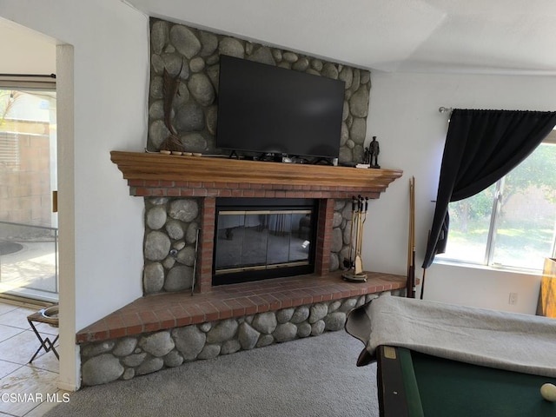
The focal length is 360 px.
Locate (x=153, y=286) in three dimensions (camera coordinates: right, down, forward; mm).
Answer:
(-978, 610, 2834)

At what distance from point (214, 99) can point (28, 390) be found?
237 cm

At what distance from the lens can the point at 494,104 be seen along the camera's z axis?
138 inches

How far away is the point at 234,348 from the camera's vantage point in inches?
110

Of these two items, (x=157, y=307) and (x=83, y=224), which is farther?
(x=157, y=307)

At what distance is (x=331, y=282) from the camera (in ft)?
11.3

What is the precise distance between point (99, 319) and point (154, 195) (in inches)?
36.0

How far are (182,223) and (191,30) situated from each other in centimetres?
150

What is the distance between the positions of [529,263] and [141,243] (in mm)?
3706

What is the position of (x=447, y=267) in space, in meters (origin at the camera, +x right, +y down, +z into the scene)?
(1.75, 0.61, 3.73)

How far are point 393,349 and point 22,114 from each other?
363 centimetres

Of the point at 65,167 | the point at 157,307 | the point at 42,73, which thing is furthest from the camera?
the point at 42,73

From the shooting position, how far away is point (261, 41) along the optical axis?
301 centimetres

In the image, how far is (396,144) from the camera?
3.74 m

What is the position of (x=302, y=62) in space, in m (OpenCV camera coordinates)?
(0.23, -1.34, 3.31)

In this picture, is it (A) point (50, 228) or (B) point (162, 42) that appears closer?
(B) point (162, 42)

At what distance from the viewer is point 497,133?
11.2ft

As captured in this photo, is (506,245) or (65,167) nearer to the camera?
(65,167)

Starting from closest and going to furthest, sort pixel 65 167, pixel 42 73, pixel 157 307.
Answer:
pixel 65 167
pixel 157 307
pixel 42 73

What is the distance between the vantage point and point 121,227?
2.52 meters

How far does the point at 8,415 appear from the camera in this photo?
2004mm

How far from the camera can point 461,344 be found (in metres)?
1.57

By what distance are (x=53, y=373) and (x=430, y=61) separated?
153 inches
